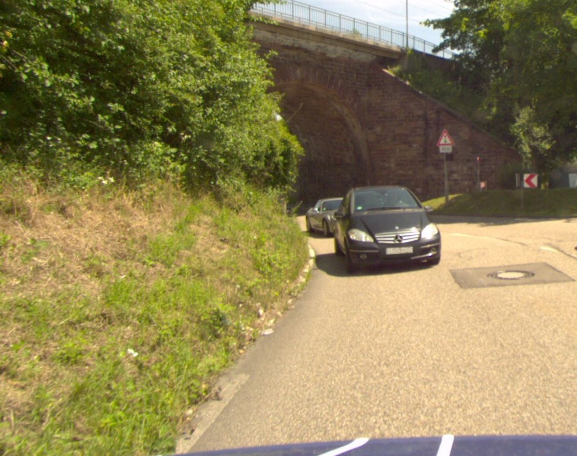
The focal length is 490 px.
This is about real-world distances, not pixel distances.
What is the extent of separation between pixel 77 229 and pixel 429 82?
78.5 feet

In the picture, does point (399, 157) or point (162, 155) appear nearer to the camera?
point (162, 155)

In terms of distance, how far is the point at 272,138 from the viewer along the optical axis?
14865 mm

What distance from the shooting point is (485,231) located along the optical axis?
14.7m

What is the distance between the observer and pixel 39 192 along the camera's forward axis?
6.15 m

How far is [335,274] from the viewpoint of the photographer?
988cm

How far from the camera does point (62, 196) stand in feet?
21.8

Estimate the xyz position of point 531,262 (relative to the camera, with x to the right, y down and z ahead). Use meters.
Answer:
(4.78, 0.75, 8.85)

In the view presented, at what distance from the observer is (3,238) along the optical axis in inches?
209

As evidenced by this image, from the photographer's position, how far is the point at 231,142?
34.2 ft

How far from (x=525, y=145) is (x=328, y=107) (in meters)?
11.7

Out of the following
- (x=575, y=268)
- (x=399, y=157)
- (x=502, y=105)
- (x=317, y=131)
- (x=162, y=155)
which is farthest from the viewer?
(x=317, y=131)

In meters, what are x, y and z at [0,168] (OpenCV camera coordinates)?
(-2.68, -0.64, 6.08)

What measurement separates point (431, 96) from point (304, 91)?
7193 mm

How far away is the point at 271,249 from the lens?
9499 mm

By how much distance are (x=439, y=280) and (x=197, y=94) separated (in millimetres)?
5197

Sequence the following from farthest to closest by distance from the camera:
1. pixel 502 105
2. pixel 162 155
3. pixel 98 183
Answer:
pixel 502 105
pixel 162 155
pixel 98 183

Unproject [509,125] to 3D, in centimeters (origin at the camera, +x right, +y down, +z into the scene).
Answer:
(1167, -542, 2378)

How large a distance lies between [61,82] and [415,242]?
547cm

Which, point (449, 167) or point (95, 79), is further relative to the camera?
point (449, 167)

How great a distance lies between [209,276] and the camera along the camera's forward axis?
659cm

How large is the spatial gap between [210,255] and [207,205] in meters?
1.76

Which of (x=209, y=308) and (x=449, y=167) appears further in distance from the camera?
(x=449, y=167)
